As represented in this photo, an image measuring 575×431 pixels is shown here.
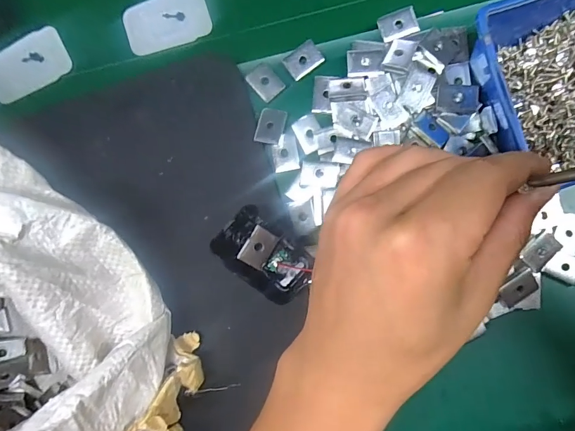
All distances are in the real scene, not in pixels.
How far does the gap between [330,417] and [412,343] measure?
51mm

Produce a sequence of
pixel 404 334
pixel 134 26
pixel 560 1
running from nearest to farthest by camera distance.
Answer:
pixel 404 334 < pixel 560 1 < pixel 134 26

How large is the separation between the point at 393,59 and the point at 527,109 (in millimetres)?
98

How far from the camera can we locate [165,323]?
273 millimetres

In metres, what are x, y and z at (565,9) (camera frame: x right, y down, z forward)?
(0.190, -0.141, 0.238)

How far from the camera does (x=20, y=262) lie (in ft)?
0.78

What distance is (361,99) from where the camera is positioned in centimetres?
27.6

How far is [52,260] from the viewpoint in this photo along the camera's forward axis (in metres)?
0.25

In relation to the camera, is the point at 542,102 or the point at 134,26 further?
the point at 134,26

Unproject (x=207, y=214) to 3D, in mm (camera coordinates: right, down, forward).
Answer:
(-61, -1, 299)

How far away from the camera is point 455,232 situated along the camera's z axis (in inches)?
4.55

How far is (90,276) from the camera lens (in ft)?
0.86

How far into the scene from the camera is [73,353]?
25.9 centimetres

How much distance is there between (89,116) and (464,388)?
1.173 feet

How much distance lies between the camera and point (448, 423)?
269mm

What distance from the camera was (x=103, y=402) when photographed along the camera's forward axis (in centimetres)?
23.9

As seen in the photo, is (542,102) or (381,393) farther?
(542,102)

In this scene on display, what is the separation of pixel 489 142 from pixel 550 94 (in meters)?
0.05

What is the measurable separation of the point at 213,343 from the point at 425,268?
224mm

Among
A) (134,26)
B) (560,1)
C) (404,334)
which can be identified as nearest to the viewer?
(404,334)

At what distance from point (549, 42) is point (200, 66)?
0.26 metres

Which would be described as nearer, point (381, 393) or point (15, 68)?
point (381, 393)

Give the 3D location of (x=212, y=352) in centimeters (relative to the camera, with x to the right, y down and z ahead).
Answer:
(-5.7, 10.6, 29.7)
